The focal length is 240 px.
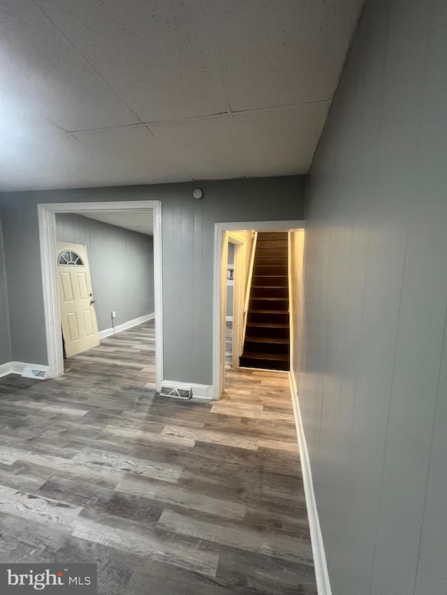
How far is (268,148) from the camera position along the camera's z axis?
179cm

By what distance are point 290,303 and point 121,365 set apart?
2838mm

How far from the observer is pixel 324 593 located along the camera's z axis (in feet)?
3.36

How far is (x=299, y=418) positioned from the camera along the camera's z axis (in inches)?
87.0

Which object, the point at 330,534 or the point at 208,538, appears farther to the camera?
the point at 208,538

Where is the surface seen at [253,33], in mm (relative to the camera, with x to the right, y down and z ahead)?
(117, -1017, 928)

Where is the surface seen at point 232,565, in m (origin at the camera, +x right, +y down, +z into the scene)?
(0.04, 1.32, 1.19)

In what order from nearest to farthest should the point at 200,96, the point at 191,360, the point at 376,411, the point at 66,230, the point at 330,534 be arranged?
the point at 376,411 → the point at 330,534 → the point at 200,96 → the point at 191,360 → the point at 66,230

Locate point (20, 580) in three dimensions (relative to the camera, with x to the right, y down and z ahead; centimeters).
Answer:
(-95, 132, 112)

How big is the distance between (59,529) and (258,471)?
1.24 meters

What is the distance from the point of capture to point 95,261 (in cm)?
479

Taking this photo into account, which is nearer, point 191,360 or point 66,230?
point 191,360

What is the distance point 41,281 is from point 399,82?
3735mm

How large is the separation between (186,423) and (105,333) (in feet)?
11.8

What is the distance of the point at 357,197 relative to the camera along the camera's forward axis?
0.81 m

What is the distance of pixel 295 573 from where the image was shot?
3.82 ft

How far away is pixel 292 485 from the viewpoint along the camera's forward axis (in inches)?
64.9

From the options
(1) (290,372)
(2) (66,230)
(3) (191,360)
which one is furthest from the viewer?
(2) (66,230)

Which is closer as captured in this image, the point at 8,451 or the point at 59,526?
the point at 59,526

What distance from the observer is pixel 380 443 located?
1.94 ft

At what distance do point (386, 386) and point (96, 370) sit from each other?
378cm

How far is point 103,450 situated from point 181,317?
1.37 meters

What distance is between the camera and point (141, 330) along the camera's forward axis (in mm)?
5773
